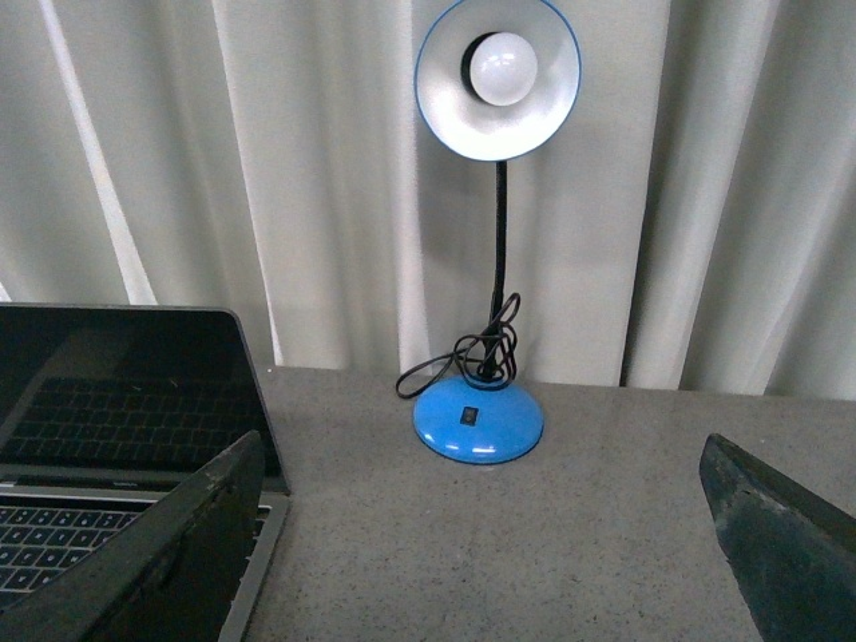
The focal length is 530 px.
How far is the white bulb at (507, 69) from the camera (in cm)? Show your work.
Physical span: about 4.8 cm
Edge pixels: (468, 69), (537, 69)
Span in the image = 537 - 468 = 69 px
Depth = focal length * physical span / span in the image = 530 * 4.8 / 69 = 36.9 cm
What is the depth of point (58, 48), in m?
0.49
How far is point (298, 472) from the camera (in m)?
0.51
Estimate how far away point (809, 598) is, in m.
0.07
